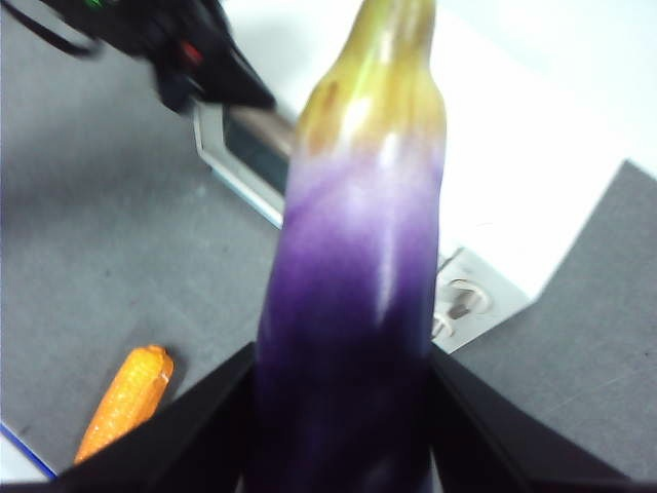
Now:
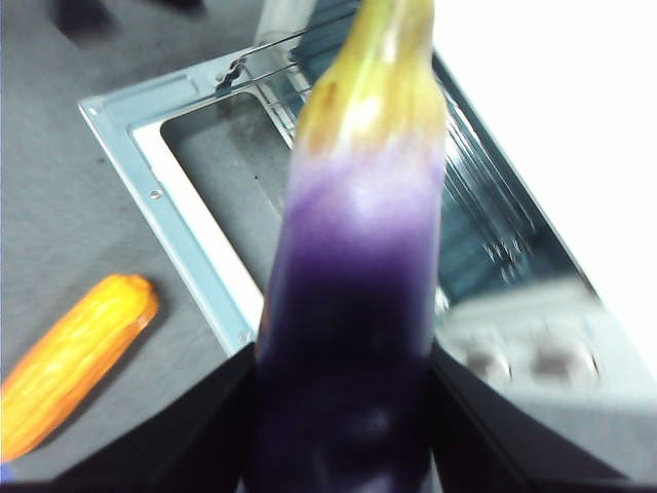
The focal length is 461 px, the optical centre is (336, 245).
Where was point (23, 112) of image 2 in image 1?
[43, 257]
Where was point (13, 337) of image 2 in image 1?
[77, 418]
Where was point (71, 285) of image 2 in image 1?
[109, 368]
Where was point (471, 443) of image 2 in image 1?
on the gripper
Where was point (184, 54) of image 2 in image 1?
[147, 178]
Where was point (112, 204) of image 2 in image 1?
[123, 302]
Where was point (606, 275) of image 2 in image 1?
[458, 230]
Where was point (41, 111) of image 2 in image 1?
[56, 252]
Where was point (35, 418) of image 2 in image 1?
hidden
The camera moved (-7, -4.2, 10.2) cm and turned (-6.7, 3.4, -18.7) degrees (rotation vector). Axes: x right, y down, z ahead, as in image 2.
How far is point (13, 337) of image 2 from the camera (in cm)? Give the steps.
Same point in image 1: (77, 418)
Lens distortion: small
With the camera's turn undone = (77, 418) rotated by (6.7, -3.4, 18.7) degrees = (13, 269)
Parallax in y = 269 − 337 = -68 px
Pixels from centre = 269 − 245 = 24 px
Depth = (focal length × move down − pixels from centre × move ahead) ÷ parallax = (461 × (-4.2) − 24 × 10.2) ÷ (-68) = (-1936.2 − 244.8) ÷ (-68) = -2181 ÷ (-68) = 32.1 cm
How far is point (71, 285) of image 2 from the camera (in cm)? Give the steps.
Same point in image 1: (109, 368)
Lens distortion: small
With the camera's turn undone = (109, 368) rotated by (6.7, -3.4, 18.7) degrees = (58, 231)
Parallax in y = 231 − 285 = -54 px
Pixels from centre = 231 − 245 = -14 px
Depth = (focal length × move down − pixels from centre × move ahead) ÷ parallax = (461 × (-4.2) − (-14) × 10.2) ÷ (-54) = (-1936.2 − (-142.8)) ÷ (-54) = -1793.4 ÷ (-54) = 33.2 cm
